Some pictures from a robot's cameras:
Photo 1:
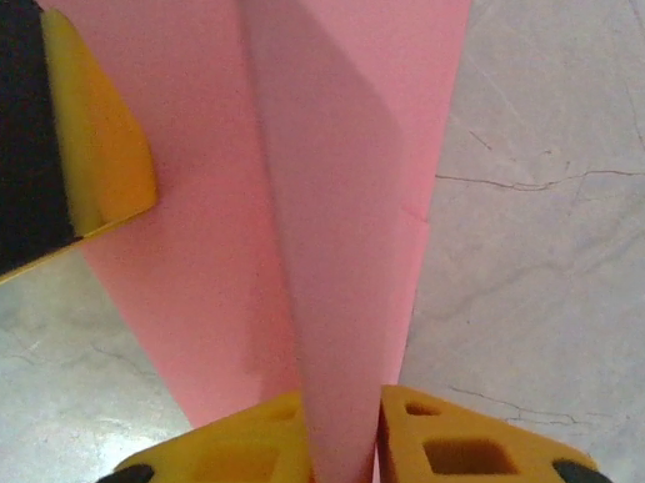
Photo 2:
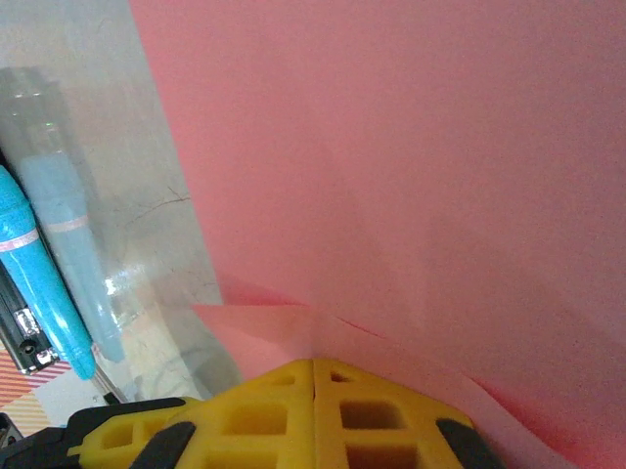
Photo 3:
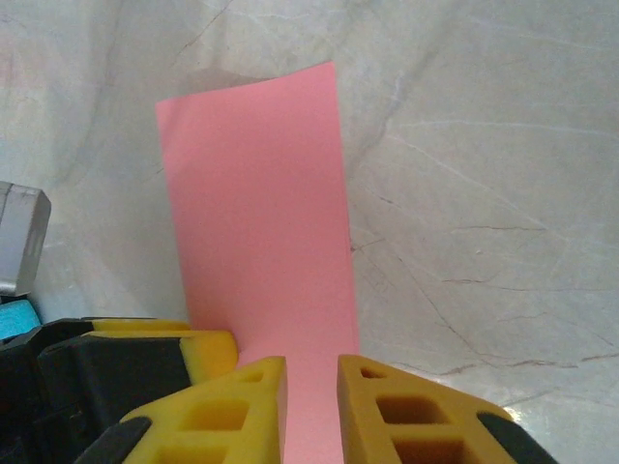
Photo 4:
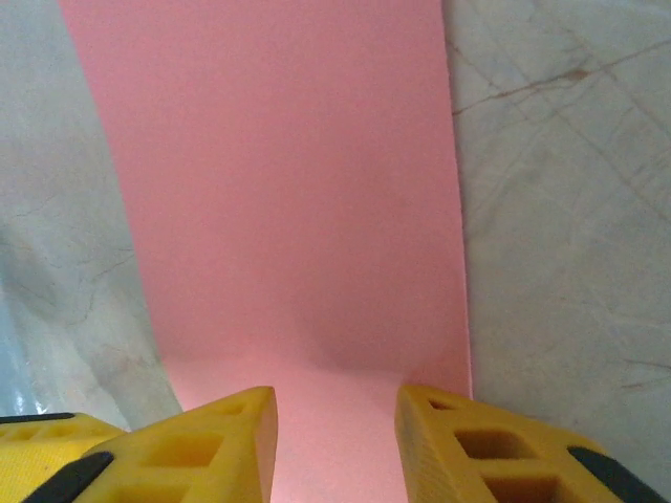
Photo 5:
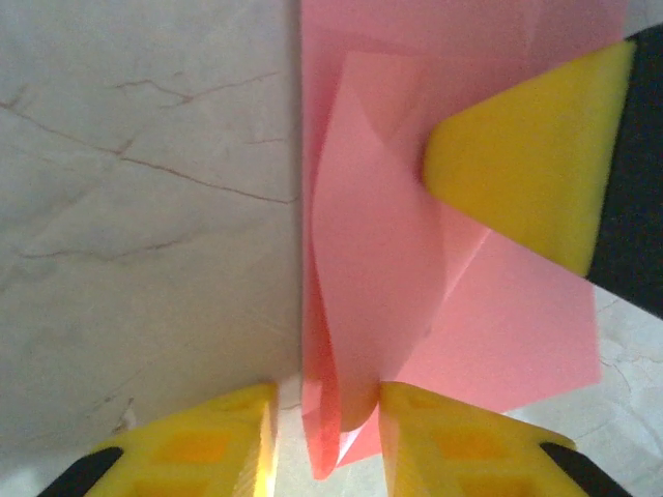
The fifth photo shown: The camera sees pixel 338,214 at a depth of 86 mm.
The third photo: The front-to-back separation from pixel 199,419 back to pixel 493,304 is 42 mm.
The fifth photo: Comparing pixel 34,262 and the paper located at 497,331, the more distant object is the paper located at 497,331.
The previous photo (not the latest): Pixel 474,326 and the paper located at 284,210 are 46 mm apart.
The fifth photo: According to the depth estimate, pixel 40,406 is 71 mm from the camera.
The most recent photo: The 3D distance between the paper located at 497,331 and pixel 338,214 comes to 72 mm.
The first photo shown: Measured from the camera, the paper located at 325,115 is 110 mm away.
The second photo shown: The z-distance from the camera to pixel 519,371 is 55 mm.
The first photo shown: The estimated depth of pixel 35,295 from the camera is 111 mm.
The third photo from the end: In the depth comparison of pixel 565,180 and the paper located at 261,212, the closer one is pixel 565,180.
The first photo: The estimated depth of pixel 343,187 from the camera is 110 mm.
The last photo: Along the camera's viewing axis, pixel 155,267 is 73 mm out.
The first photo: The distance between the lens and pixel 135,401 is 112 mm.
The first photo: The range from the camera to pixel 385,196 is 111 mm.
